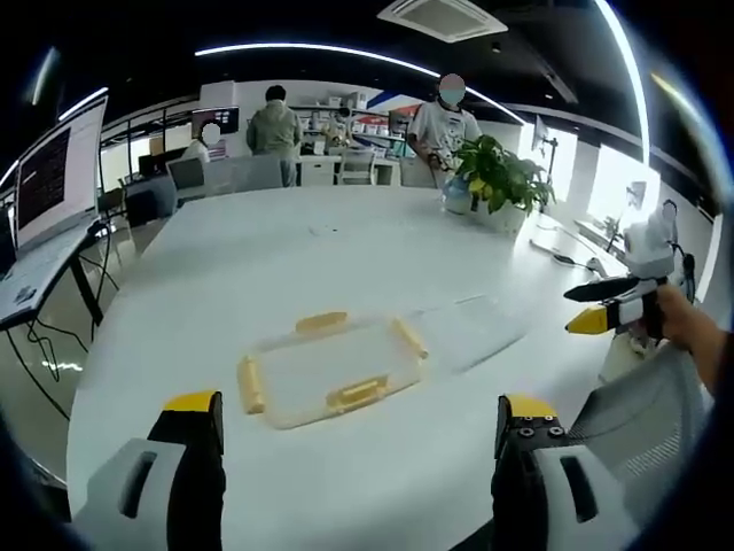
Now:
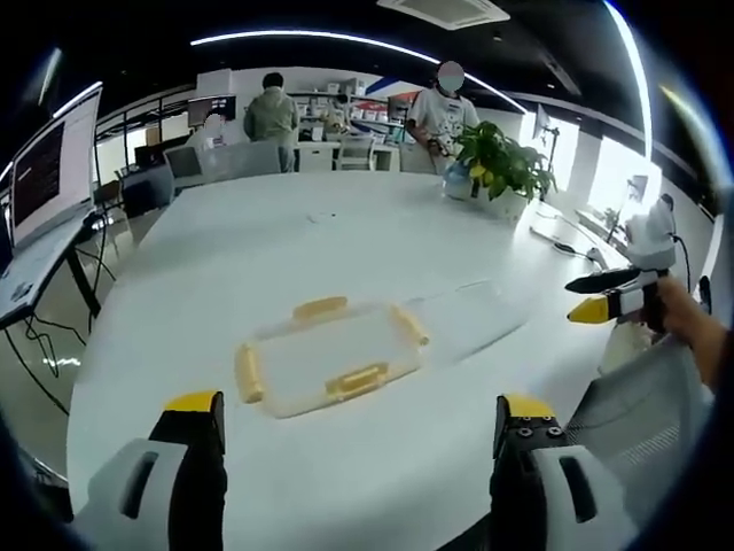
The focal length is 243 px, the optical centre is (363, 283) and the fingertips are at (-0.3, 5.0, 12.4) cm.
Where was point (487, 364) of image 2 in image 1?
[487, 376]
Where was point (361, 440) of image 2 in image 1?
[362, 451]
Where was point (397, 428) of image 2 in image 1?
[397, 439]
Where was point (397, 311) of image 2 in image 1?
[398, 325]
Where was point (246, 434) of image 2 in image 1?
[247, 443]
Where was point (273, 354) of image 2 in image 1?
[275, 366]
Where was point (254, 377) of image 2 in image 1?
[255, 388]
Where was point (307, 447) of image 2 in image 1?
[308, 457]
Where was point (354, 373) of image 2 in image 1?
[354, 386]
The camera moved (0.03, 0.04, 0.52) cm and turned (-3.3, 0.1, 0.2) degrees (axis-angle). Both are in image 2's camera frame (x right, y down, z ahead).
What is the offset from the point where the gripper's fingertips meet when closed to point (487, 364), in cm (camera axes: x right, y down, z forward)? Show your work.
Same point in image 1: (487, 376)
Lens distortion: too large to triangulate
Estimated depth ≈ 25.3 cm
Right of the camera ≈ 15.0 cm
Down from the camera ≈ 9.7 cm
Offset = (right, down, depth) - fingertips = (15.0, 9.7, 25.3) - (-0.3, 5.0, 12.4) = (15.3, 4.7, 12.9) cm
Between the fingers? no
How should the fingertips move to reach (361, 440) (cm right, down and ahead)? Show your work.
Same point in image 1: (362, 451)
Lens distortion: too large to triangulate
Estimated depth ≈ 17.7 cm
Right of the camera ≈ -0.1 cm
Down from the camera ≈ 13.3 cm
Offset = (right, down, depth) - fingertips = (-0.1, 13.3, 17.7) - (-0.3, 5.0, 12.4) = (0.2, 8.3, 5.3) cm
Between the fingers? no
